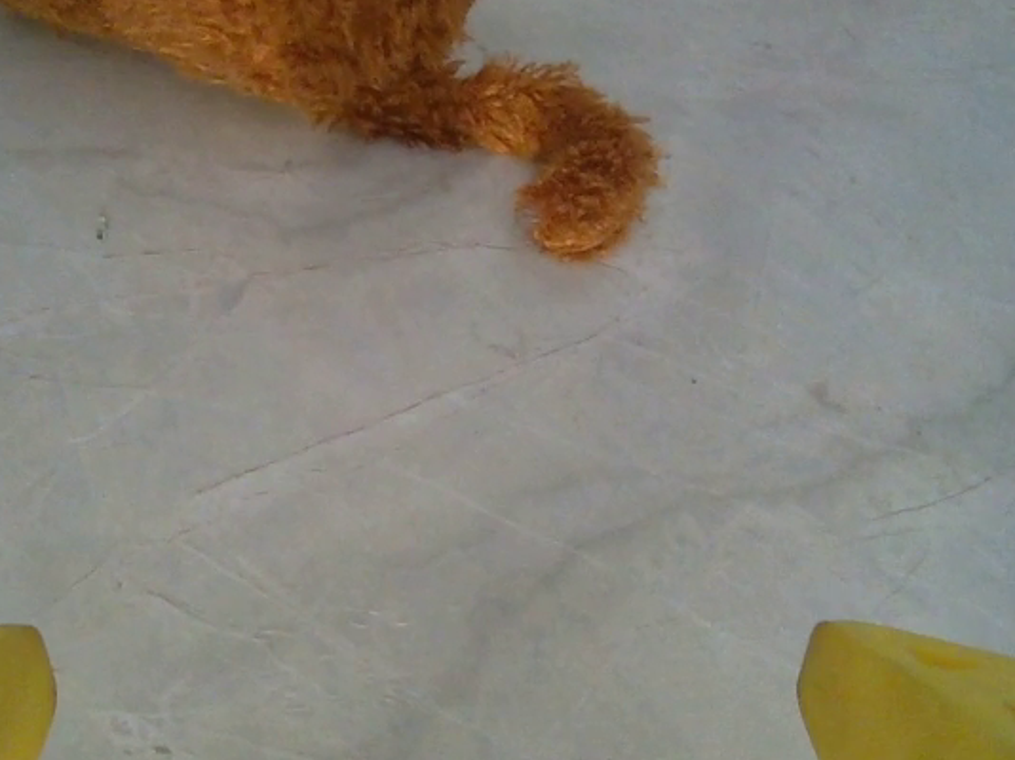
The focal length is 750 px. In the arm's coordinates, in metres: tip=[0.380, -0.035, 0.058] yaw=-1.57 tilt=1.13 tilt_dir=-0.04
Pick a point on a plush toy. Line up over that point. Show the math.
Plush toy: pixel (335, 23)
Spot straight below the gripper: (406, 746)
Gap right in the picture ≈ -0.020 m
Gap up in the picture ≈ 0.144 m
Picture right, in the arm's axes = (cos(yaw), sin(yaw)) = (cos(-1.57), sin(-1.57)) = (0.001, -1.000)
Picture up, in the arm's axes = (-sin(yaw), cos(yaw)) = (1.000, 0.001)
Move = gap right × picture right + gap up × picture up = -0.020 × (0.001, -1.000) + 0.144 × (1.000, 0.001) = (0.144, 0.020) m
Goal = tip + move = (0.380, -0.035) + (0.144, 0.020) = (0.524, -0.015) m
Length of the move = √(0.144² + 0.020²) = 0.145 m
Lined up to begin with (within 0.02 m)? 0.145 ≥ 0.02, so no
